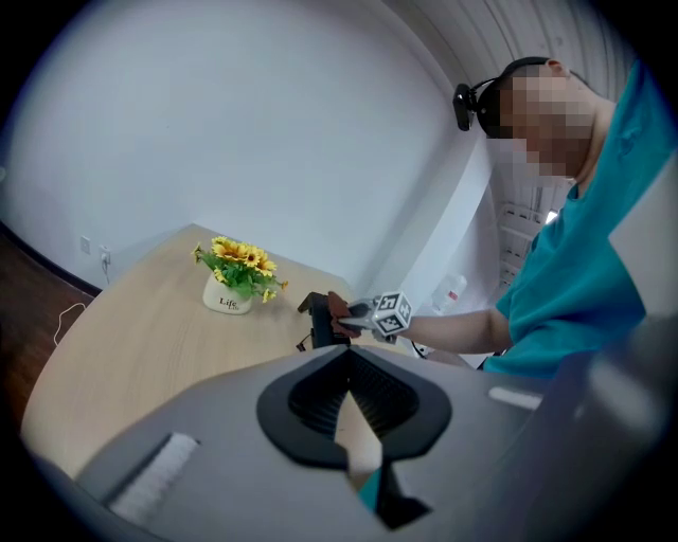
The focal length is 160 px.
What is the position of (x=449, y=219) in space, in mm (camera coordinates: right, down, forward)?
(819, -369, 1044)

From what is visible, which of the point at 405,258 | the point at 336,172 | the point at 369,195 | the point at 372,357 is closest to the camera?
the point at 372,357

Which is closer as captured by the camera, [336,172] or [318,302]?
[318,302]

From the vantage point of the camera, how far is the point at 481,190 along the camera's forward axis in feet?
3.568

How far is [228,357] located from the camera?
0.248 meters

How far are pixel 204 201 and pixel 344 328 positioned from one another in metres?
0.859

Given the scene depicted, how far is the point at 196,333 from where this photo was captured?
243mm

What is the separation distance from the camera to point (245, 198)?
0.692 m

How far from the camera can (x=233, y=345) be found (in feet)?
0.914

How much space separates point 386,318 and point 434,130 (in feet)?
4.725

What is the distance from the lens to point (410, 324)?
0.389 meters

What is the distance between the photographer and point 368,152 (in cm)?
82.2

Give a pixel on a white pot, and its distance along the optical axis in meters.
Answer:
(228, 300), 0.320 meters

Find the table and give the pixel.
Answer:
[139,340]

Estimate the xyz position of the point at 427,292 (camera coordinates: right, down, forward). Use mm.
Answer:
(757, 212, 1294)

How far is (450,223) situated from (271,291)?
1.290m

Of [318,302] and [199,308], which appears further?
[318,302]

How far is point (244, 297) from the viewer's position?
34.0cm

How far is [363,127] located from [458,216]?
3.122 feet
